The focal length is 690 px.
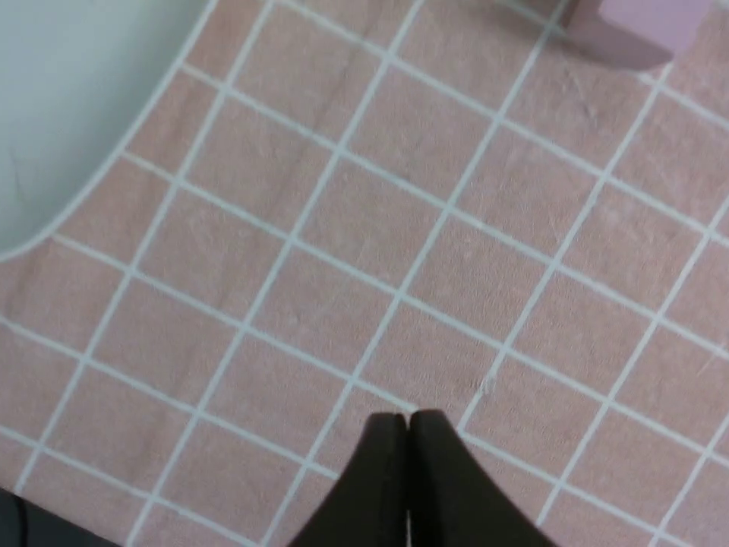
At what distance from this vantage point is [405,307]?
28.0 cm

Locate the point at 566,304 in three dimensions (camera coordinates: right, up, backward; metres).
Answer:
(0.082, -0.013, -0.281)

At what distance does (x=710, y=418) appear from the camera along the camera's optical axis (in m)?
0.288

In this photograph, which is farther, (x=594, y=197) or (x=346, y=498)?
(x=594, y=197)

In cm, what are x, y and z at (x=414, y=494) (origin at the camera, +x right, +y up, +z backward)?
(0.7, -3.1, -9.6)

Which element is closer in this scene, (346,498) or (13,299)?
(346,498)

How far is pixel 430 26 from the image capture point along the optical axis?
269 mm

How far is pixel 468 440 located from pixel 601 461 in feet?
0.185

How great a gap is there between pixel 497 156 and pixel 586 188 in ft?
0.126

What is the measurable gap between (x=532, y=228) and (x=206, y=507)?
0.582ft

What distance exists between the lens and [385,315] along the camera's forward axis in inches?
11.02

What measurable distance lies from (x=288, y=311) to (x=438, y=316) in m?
0.061

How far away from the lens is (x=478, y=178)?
0.901ft

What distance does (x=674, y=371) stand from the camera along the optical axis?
28.6 cm

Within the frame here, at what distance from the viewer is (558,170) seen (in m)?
0.275

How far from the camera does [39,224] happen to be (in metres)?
0.253

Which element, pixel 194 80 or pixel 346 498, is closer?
pixel 346 498

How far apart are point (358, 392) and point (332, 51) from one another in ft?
0.448

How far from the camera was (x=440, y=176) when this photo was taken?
0.274 meters

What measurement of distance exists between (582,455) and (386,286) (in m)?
0.109

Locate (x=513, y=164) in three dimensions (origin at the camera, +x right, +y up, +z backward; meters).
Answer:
(0.059, 0.043, -0.275)
